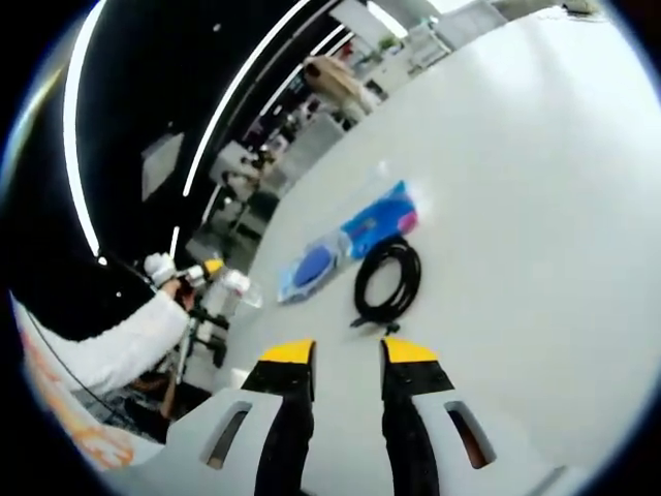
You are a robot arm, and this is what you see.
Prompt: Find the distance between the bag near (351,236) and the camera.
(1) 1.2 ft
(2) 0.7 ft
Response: 1

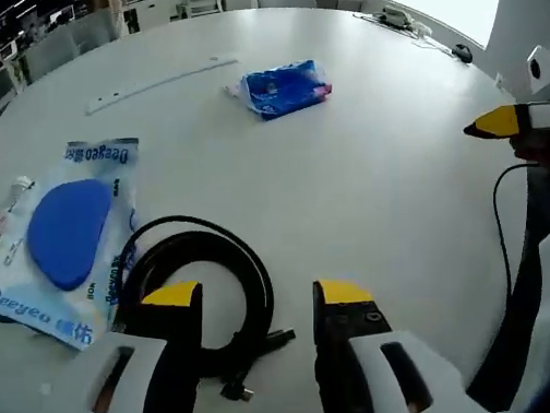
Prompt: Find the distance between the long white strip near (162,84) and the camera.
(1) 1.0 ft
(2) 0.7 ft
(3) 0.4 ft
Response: 1

